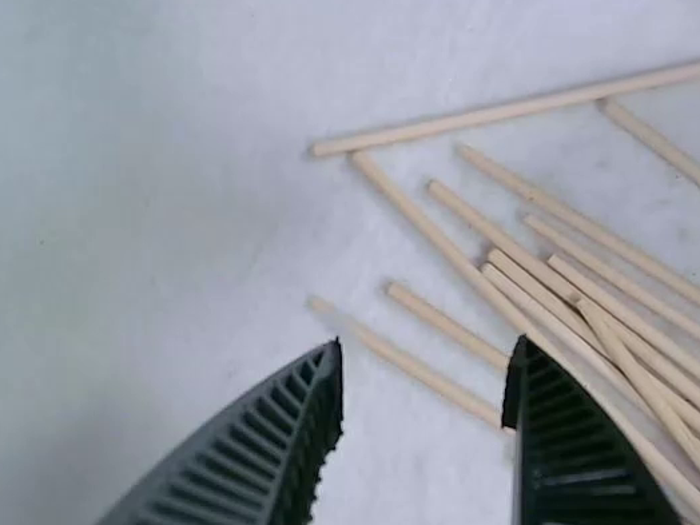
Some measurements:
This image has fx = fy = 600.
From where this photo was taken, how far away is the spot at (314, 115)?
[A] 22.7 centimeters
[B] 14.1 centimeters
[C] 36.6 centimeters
A
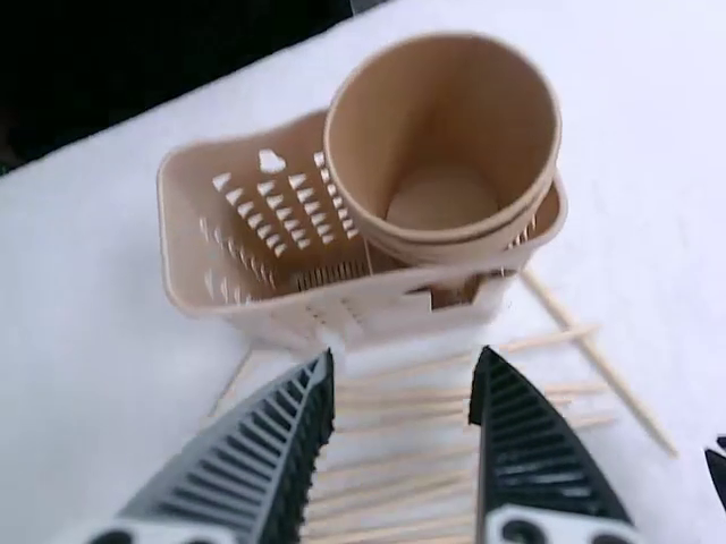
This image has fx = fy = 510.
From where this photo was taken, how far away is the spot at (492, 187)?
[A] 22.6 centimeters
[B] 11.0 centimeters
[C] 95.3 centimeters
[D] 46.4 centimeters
A
